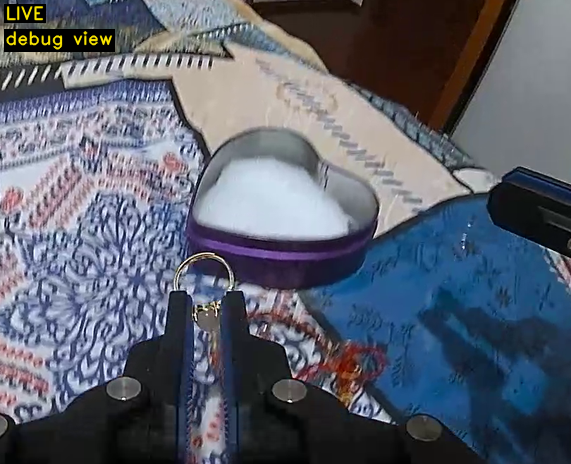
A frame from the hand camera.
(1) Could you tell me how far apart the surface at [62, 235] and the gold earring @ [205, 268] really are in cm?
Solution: Approximately 7.9 cm.
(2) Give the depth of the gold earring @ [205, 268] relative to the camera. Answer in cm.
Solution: Approximately 21.9 cm.
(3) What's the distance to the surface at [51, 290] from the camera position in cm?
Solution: Approximately 18.4 cm.
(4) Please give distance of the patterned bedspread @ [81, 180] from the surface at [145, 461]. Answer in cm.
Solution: Approximately 20.5 cm.
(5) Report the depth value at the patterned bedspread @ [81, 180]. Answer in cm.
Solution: Approximately 23.4 cm.
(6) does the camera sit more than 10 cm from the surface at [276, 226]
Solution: Yes.
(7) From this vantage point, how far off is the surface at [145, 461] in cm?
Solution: Approximately 6.8 cm.
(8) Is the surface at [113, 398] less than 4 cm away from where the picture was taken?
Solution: No.
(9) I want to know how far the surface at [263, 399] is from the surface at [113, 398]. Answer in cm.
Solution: Approximately 2.9 cm.
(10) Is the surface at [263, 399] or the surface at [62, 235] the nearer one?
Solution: The surface at [263, 399].
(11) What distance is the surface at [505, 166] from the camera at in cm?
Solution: Approximately 118.6 cm.
